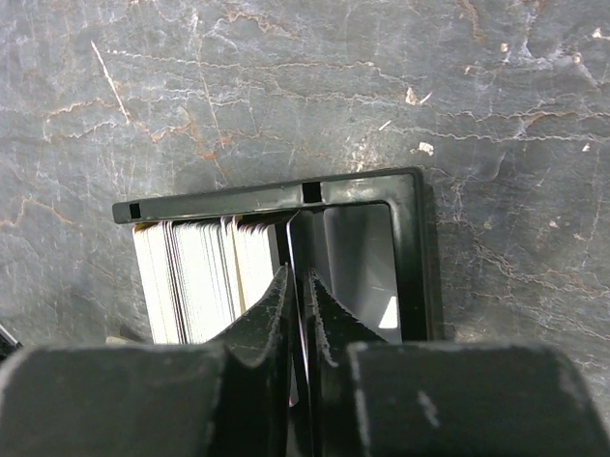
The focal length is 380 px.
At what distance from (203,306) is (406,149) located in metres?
0.13

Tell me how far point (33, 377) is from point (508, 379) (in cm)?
4.1

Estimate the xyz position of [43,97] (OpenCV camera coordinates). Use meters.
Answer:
(-0.222, -0.111, 0.316)

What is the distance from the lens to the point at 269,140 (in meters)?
0.22

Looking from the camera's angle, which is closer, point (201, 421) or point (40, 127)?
point (201, 421)

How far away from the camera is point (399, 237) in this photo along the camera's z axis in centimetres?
11.7

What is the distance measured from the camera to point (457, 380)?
3.2cm

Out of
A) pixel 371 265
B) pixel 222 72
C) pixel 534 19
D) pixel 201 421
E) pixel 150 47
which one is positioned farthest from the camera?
pixel 150 47

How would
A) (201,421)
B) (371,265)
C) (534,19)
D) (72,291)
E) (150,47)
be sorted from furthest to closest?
(72,291)
(150,47)
(371,265)
(534,19)
(201,421)

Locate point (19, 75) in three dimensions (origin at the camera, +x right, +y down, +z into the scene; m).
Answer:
(-0.249, -0.133, 0.327)

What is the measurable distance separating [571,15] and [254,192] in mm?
142

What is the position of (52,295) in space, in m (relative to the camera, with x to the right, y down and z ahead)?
(-0.246, 0.065, 0.365)

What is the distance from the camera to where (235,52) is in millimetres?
221

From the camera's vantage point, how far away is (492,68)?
0.536 ft

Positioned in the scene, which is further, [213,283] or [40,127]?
[40,127]

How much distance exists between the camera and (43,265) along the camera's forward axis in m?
0.36

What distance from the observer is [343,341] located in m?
0.08

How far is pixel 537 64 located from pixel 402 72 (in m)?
0.06

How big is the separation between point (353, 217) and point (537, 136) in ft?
0.29

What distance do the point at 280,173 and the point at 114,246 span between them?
0.17 meters

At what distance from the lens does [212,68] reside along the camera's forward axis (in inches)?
9.09

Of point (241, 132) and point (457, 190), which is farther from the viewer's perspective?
point (241, 132)

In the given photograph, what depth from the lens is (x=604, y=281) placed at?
15.8cm
